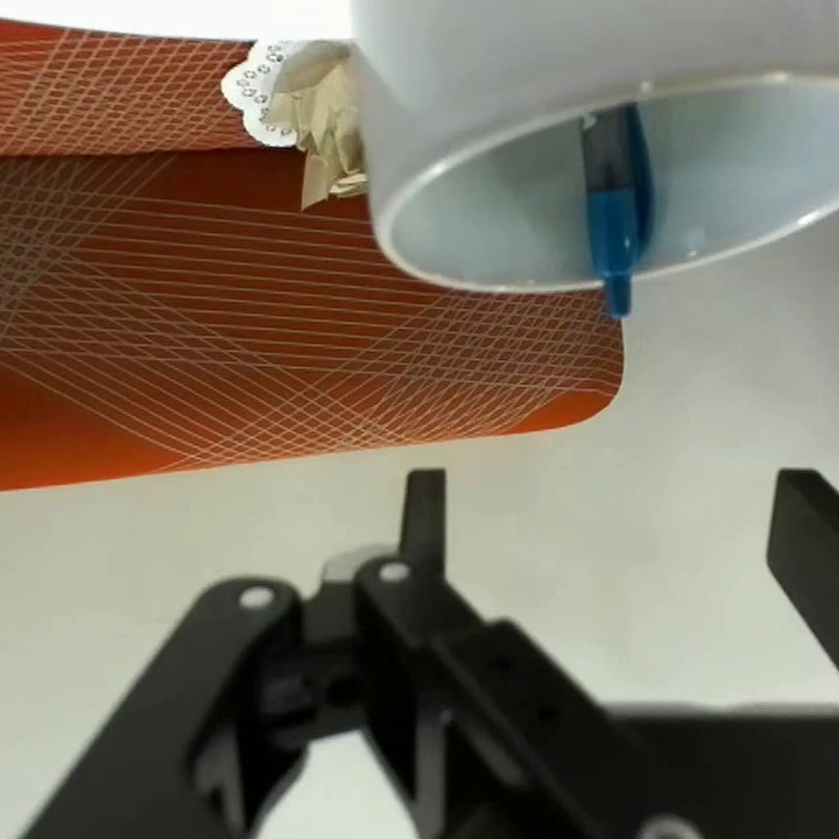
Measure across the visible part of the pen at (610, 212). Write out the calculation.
Physical size ≈ 1.4 cm
Edge pixels: (586, 214), (651, 209)
Apparent size = √((651 - 586)² + (214 - 209)²) = 65 px
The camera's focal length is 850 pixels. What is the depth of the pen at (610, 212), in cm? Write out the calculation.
Distance from the camera = focal length · physical size / apparent size = 850 · 1.4 / 65 = 18.3 cm
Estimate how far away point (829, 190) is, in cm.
15.7
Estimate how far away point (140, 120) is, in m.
0.861
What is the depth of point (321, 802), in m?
1.075
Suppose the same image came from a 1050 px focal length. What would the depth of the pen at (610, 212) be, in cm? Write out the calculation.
Distance from the camera = focal length · physical size / apparent size = 1050 · 1.4 / 65 = 22.6 cm
